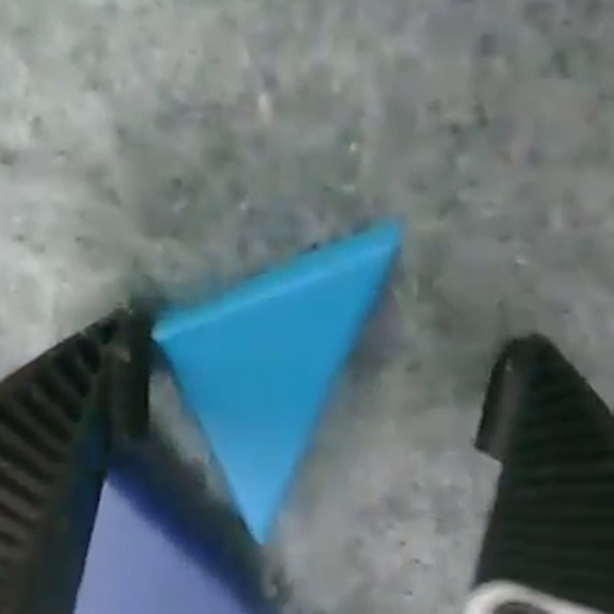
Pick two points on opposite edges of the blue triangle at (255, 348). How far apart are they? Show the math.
Physical size ≈ 2.3 cm
Edges: (174, 310), (331, 384)
Size in the image = sqrt((331 - 174)^2 + (384 - 310)^2) = 174 px
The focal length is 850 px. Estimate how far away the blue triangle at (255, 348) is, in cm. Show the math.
Depth = focal length * physical size / size in the image = 850 * 2.3 / 174 = 11.2 cm
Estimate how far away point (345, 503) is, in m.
0.125
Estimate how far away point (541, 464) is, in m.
0.092
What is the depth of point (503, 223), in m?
0.112
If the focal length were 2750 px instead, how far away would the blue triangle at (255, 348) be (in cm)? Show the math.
Depth = focal length * physical size / size in the image = 2750 * 2.3 / 174 = 36.4 cm
